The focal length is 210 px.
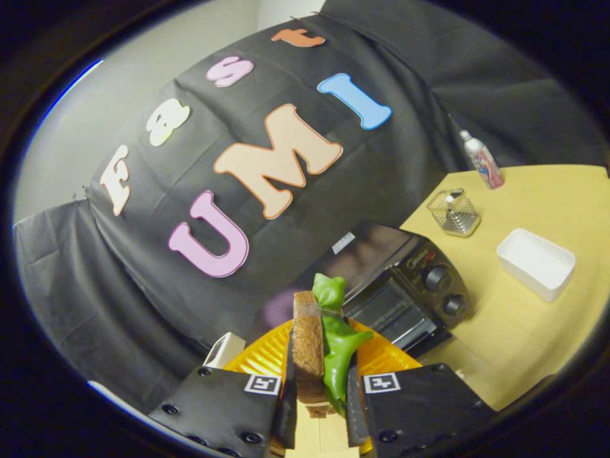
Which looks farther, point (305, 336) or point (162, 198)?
point (162, 198)

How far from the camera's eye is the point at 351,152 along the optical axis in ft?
2.175

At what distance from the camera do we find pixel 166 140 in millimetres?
624

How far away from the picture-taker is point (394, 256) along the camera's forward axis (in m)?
0.210

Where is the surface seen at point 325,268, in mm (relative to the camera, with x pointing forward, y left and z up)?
(330, -33, -74)

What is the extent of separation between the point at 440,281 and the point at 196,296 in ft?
2.711

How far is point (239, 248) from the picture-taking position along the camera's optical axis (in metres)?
0.694

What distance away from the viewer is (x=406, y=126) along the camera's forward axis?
0.645m

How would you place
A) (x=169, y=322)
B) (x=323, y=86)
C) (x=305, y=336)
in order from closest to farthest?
(x=305, y=336) < (x=323, y=86) < (x=169, y=322)

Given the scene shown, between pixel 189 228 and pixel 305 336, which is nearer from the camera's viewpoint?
pixel 305 336

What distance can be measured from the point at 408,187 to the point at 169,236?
3.010 feet

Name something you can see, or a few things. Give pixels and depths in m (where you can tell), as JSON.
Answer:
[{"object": "wooden table", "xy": [546, 210]}, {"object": "small wire basket", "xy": [454, 212]}, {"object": "bottle", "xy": [481, 160], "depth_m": 0.355}, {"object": "black toaster oven", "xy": [401, 280], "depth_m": 0.200}, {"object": "brown bread slice", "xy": [308, 347], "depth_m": 0.090}, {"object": "orange plate", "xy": [385, 359], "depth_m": 0.077}]

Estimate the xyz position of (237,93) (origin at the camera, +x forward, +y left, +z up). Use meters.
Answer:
(0.611, 0.273, 0.599)

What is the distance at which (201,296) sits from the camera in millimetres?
714

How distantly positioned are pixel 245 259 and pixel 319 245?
26.5 centimetres

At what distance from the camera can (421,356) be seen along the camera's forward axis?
0.754 ft

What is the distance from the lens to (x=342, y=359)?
0.258 ft

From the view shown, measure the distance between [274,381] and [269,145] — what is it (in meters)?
0.710
